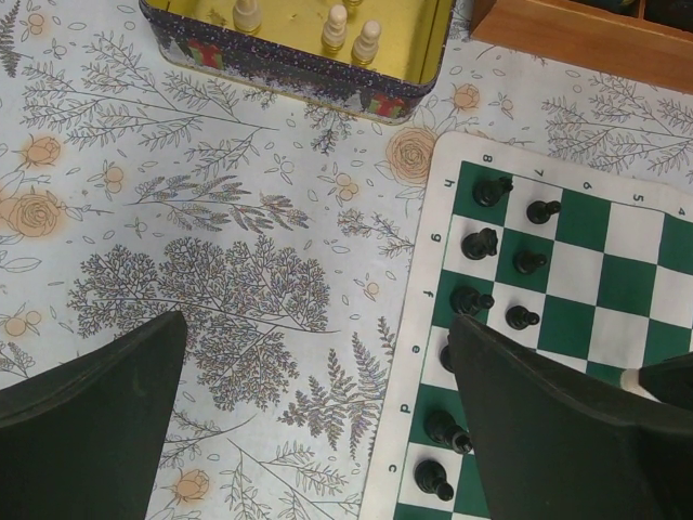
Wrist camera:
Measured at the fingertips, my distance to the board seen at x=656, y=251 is 28.8 centimetres.
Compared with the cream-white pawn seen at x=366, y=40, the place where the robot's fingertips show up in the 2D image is lower.
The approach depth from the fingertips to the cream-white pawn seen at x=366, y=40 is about 20.8 centimetres.
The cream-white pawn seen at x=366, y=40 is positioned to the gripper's right.
